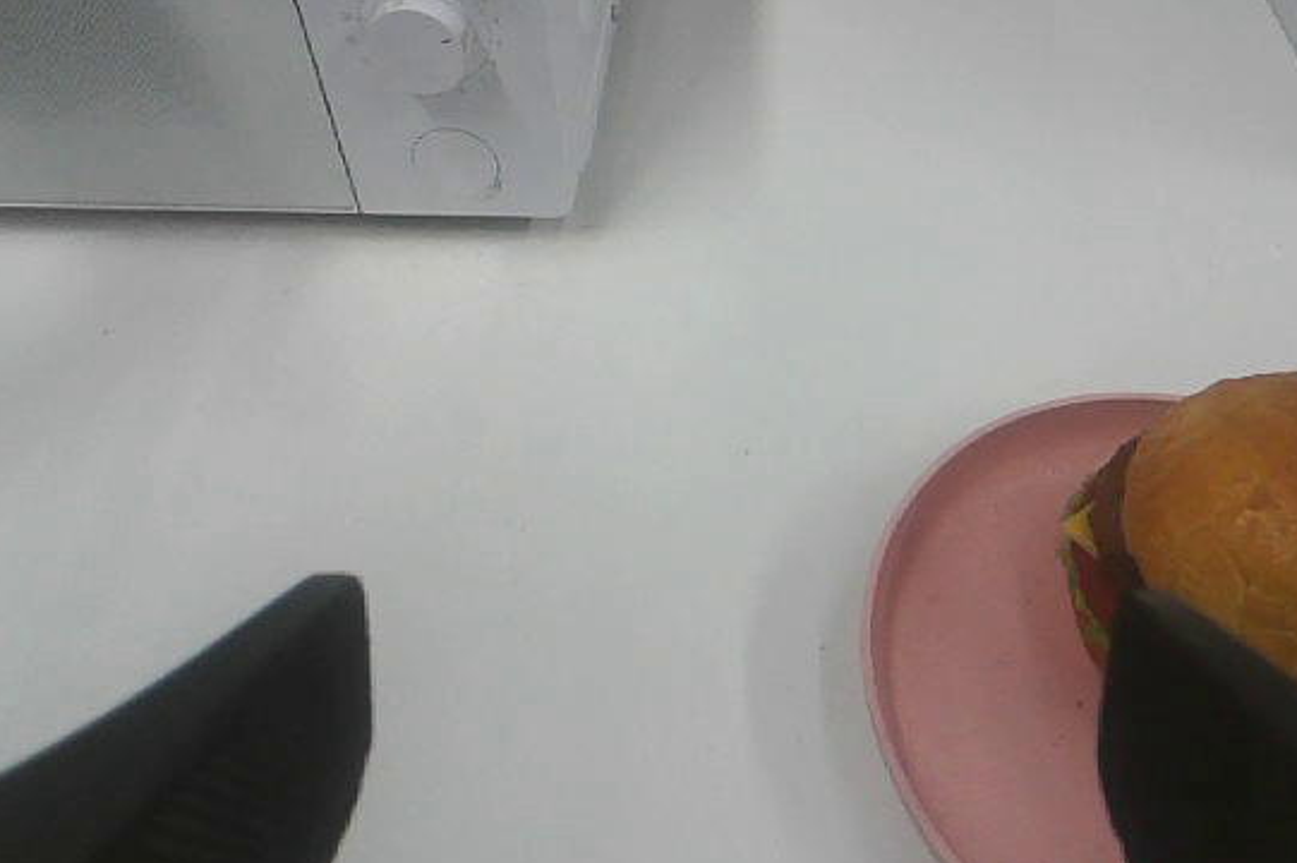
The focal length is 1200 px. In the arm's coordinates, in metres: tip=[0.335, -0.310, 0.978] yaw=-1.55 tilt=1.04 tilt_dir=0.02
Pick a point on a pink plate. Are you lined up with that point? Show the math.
Pink plate: at (964, 713)
Spot straight below the gripper: below the image
Error right in the image ≈ 0.071 m
Error up in the image ≈ 0.089 m
Image right, in the arm's axes = (cos(yaw), sin(yaw)) = (cos(-1.55), sin(-1.55)) = (0.021, -1.000)
Image up, in the arm's axes = (-sin(yaw), cos(yaw)) = (1.000, 0.021)
Move = error right · image right + error up · image up = 0.071 · (0.021, -1.000) + 0.089 · (1.000, 0.021) = (0.090, -0.069) m
Goal = tip + move = (0.335, -0.310) + (0.090, -0.069) = (0.425, -0.379) m
Length of the move = √(0.090² + (-0.069)²) = 0.113 m
Lined up (within 0.02 m)? 0.113 ≥ 0.02, so no
